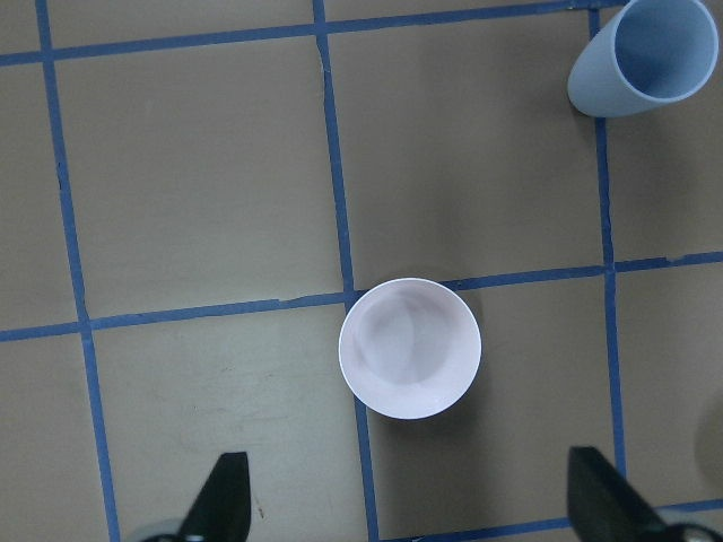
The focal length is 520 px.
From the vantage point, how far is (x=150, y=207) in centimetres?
46.1

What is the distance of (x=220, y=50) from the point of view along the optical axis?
1.486 feet

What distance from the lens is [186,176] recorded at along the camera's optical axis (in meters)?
0.460

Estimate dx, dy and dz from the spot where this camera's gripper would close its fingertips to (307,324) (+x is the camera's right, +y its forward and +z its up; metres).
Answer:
(-0.063, 0.312, 0.011)

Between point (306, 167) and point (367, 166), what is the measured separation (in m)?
0.054

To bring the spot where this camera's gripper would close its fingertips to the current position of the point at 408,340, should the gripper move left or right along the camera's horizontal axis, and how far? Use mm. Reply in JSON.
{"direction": "right", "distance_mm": 27}

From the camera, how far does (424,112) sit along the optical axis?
1.513 ft

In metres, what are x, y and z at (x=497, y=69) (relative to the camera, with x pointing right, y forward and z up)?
(0.117, 0.460, 0.179)

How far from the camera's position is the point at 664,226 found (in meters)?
0.474

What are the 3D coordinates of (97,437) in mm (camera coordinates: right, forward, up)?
(-241, 473, -149)

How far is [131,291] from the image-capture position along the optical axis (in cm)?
46.5

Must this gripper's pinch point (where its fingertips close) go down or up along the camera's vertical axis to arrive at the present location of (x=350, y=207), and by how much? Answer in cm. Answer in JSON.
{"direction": "up", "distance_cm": 11.6}

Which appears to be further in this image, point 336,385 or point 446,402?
point 336,385

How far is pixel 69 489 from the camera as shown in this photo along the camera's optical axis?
1.561ft

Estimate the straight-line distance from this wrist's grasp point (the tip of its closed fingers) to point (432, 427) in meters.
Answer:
0.336

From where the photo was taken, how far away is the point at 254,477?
481mm

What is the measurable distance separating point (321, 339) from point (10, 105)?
33.7 cm

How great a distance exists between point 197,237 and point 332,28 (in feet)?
0.713

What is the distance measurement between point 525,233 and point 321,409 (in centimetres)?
24.4

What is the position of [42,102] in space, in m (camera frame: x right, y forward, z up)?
(-0.278, 0.451, 0.148)

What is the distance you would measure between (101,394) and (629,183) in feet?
1.679

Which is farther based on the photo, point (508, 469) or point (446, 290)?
point (508, 469)

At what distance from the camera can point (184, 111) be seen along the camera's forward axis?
0.456m

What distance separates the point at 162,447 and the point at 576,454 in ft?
1.401
